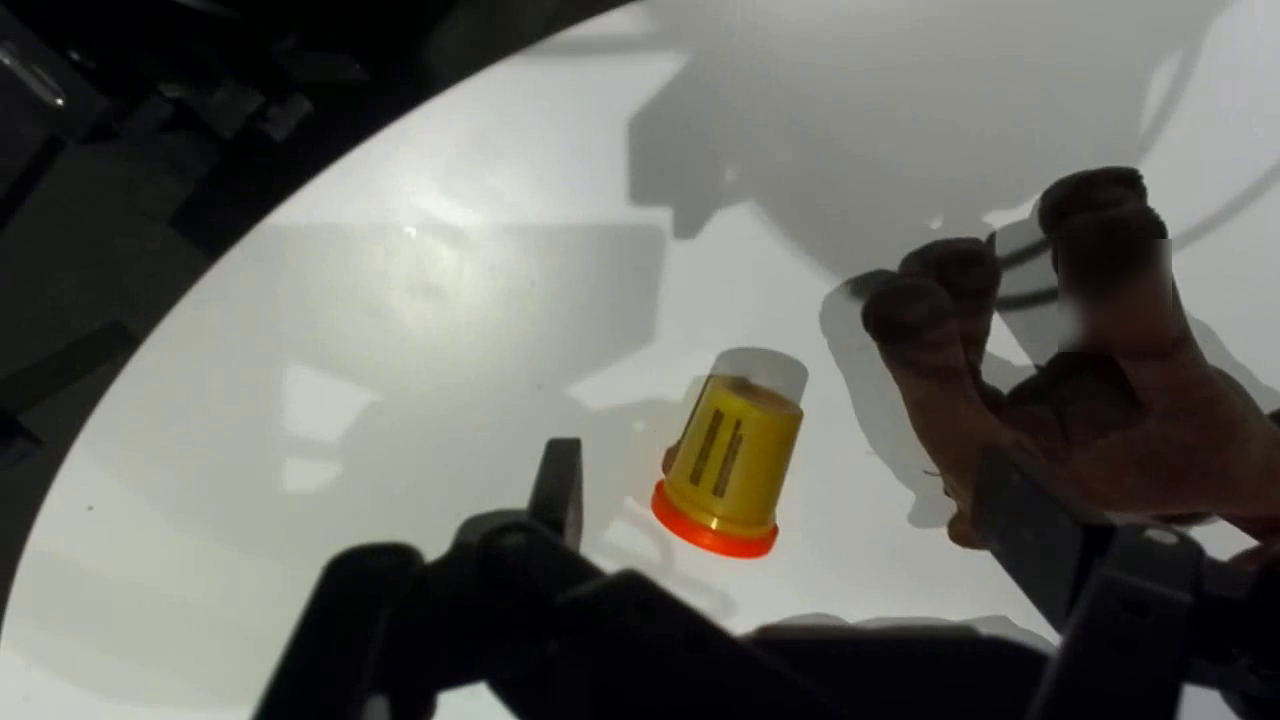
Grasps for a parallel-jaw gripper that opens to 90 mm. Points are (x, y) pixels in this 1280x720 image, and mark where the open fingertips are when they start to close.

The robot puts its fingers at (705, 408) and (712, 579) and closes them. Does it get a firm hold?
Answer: No

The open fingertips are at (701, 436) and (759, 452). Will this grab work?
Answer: No

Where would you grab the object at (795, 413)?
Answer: [[650, 434], [802, 465]]

